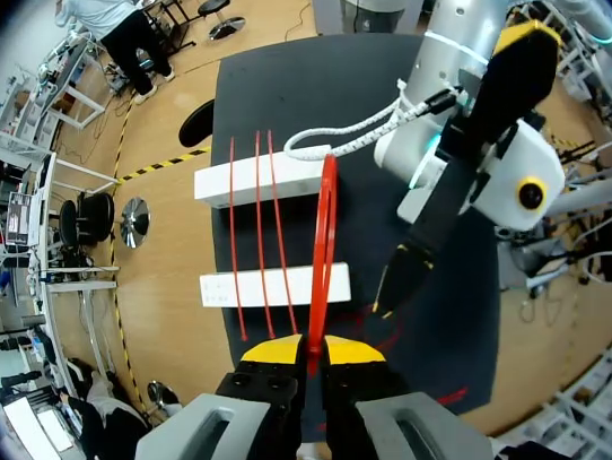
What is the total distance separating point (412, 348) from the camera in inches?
18.20

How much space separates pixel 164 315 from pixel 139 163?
3.904ft

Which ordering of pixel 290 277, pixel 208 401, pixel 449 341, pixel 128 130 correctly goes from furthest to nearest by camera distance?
pixel 128 130 > pixel 449 341 > pixel 290 277 > pixel 208 401

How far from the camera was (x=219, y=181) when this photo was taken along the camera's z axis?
44.0 cm

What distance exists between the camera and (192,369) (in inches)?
51.49

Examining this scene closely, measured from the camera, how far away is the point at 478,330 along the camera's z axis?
17.29 inches

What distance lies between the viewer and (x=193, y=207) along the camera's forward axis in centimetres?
141.1

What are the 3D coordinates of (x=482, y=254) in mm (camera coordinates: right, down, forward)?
(423, 58, 458)

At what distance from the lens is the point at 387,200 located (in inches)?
19.84

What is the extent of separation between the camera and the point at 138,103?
5.248 ft

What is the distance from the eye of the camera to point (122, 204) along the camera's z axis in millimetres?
1522

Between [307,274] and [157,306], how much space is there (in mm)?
1510

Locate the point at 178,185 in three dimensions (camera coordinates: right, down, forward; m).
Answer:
(-0.864, -0.301, 1.446)

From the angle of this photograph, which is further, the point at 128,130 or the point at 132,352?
the point at 128,130

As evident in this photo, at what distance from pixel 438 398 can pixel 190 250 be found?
146.5 cm

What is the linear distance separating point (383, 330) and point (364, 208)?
0.275m

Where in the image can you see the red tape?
(323,243)
